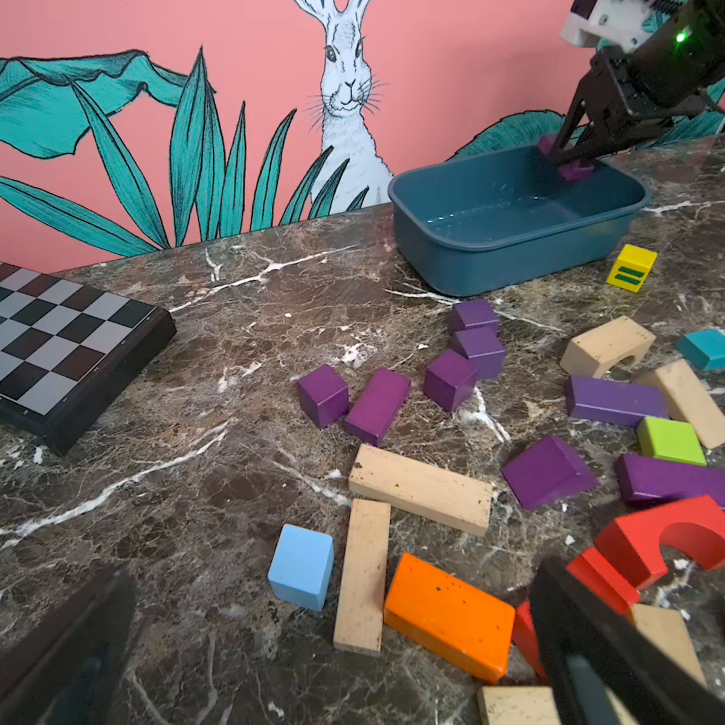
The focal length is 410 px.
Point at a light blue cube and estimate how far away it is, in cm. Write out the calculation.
Location: (298, 575)
Edge pixels: (273, 559), (330, 575)
Apparent span = √((330 - 273)² + (575 - 559)²) = 59 px
Physical span ≈ 3.2 cm
Depth = focal length × physical span / apparent span = 410 × 3.2 / 59 = 22.2 cm
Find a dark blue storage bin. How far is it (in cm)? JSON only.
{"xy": [495, 222], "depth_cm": 49.7}
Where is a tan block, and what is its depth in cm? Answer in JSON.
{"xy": [620, 341], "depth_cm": 31.7}
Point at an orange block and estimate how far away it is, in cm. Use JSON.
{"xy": [446, 615], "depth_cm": 20.1}
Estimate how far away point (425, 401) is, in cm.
32.7
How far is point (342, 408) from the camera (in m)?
0.315
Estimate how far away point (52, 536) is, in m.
0.271
